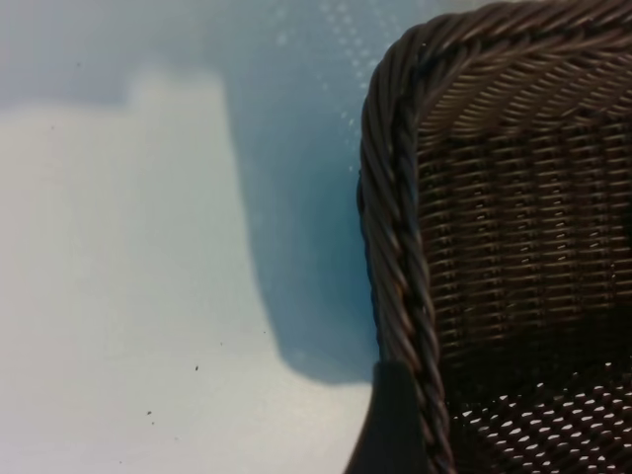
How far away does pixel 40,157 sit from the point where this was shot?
I'd estimate 20.4 cm.
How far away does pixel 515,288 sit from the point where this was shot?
I'd estimate 25.6 cm.
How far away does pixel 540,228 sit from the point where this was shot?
I'd estimate 25.6 cm.
